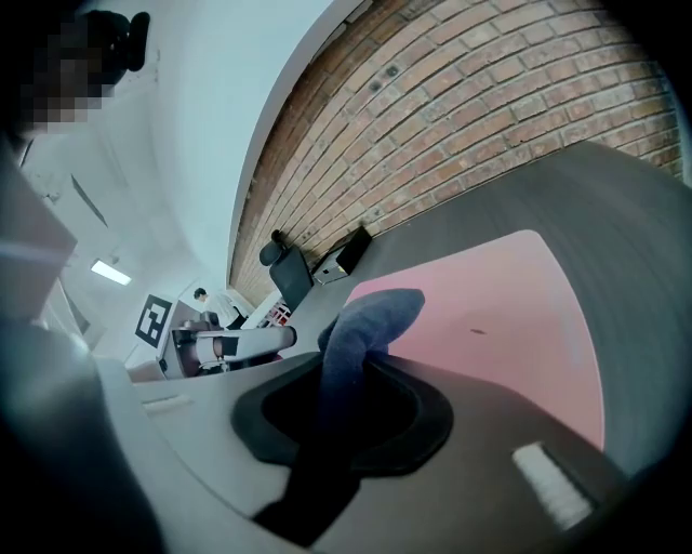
**Question:** Give me the range from the camera to the cloth seen at (369, 318). Answer in a sentence.
**Answer:** In camera coordinates, the cloth seen at (369, 318) has a depth of 0.104 m.

**Question:** Is the camera closer to the spot at (252, 188) than to the spot at (256, 150)? Write 1 for yes and 0 for no.
**Answer:** 0

**Question:** What depth would a depth sensor at the camera report for the spot at (248, 286)? Answer in a sentence.
**Answer:** Measured from the camera, the spot at (248, 286) is 2.647 m away.

**Question:** Work out which of the spot at (376, 175) and the spot at (373, 338) is closer to the camera. Answer in a sentence.
**Answer:** In this photo, of the spot at (376, 175) and the spot at (373, 338), the one closer to the camera is the spot at (373, 338).

**Question:** 2 m: is the spot at (258, 221) farther than that from the camera? Write 1 for yes and 0 for no.
**Answer:** 0

**Question:** If I drew a straight line from the cloth seen at (369, 318) to the spot at (376, 130), how long would it be? Answer in a sentence.
**Answer:** A straight line from the cloth seen at (369, 318) to the spot at (376, 130) would be 0.608 m long.

